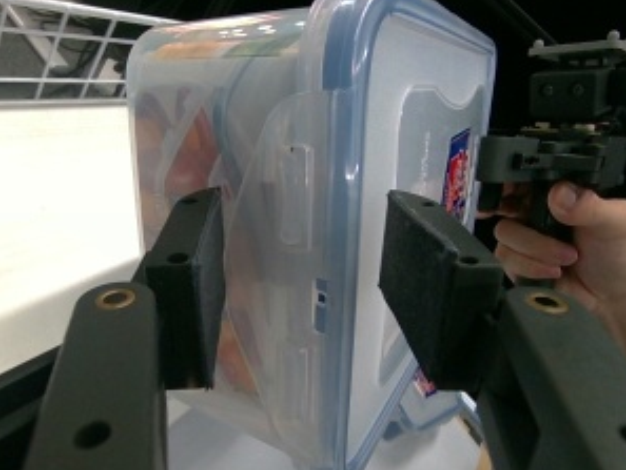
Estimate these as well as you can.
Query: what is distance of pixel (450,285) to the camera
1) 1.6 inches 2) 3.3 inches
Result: 2) 3.3 inches
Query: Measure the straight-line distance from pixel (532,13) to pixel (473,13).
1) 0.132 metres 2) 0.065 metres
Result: 1) 0.132 metres
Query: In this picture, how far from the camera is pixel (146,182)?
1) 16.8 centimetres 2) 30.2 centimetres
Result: 1) 16.8 centimetres
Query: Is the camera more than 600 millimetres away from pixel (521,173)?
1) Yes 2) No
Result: 2) No
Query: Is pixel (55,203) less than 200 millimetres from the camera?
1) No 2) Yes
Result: 1) No
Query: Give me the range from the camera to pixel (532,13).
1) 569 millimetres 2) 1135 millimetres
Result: 2) 1135 millimetres
